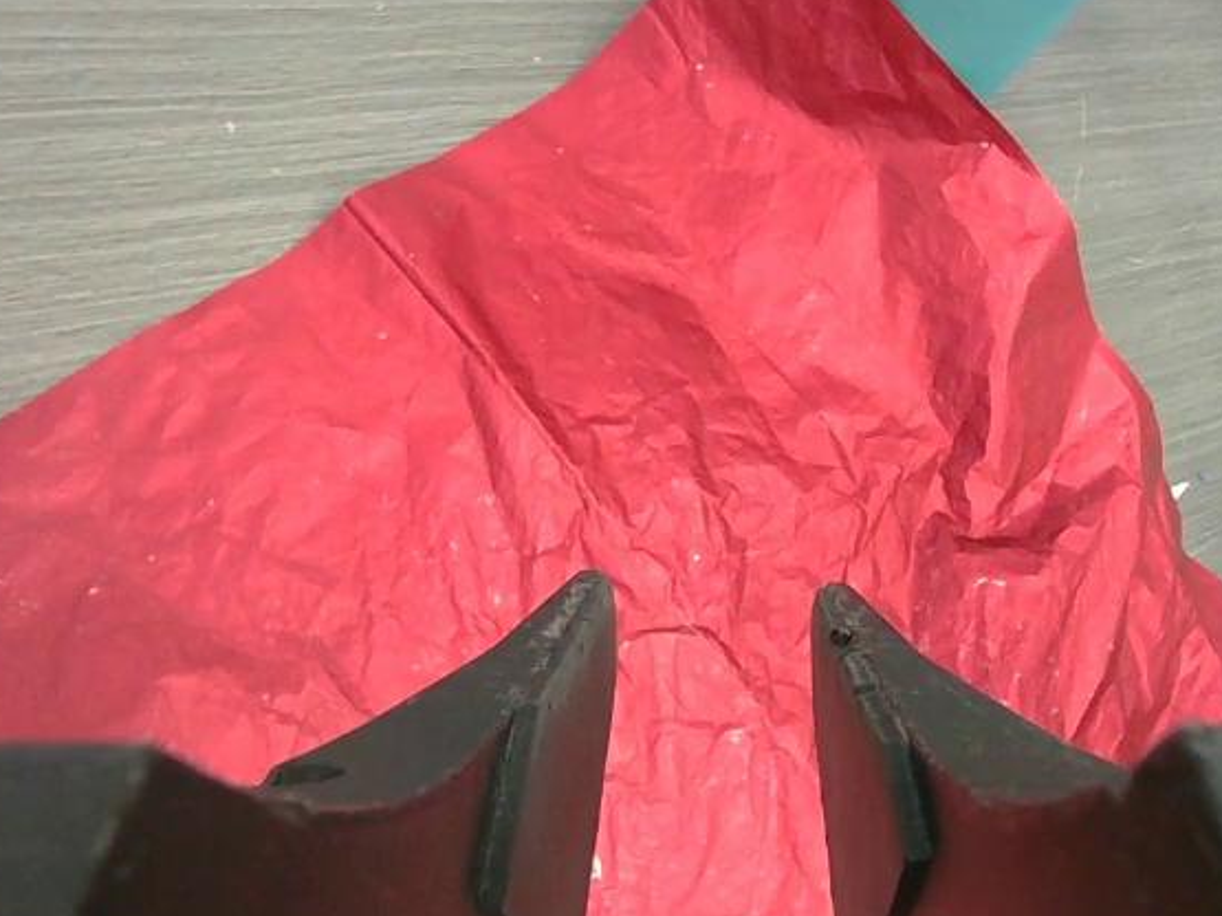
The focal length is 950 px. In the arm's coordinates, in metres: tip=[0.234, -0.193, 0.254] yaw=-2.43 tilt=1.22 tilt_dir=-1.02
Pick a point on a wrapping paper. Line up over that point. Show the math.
Wrapping paper: pixel (681, 346)
Going straight down, the gripper lands at: (454, 711)
Gap right in the picture ≈ 0.083 m
Gap up in the picture ≈ 0.162 m
Picture right, in the arm's axes = (cos(yaw), sin(yaw)) = (cos(-2.43), sin(-2.43)) = (-0.757, -0.653)
Picture up, in the arm's axes = (-sin(yaw), cos(yaw)) = (0.653, -0.757)
Move = gap right × picture right + gap up × picture up = 0.083 × (-0.757, -0.653) + 0.162 × (0.653, -0.757) = (0.043, -0.177) m
New position = tip + move = (0.234, -0.193) + (0.043, -0.177) = (0.277, -0.370) m
Distance to move = √(0.043² + (-0.177)²) = 0.182 m
Lined up to begin with (within 0.02 m)? 0.182 ≥ 0.02, so no
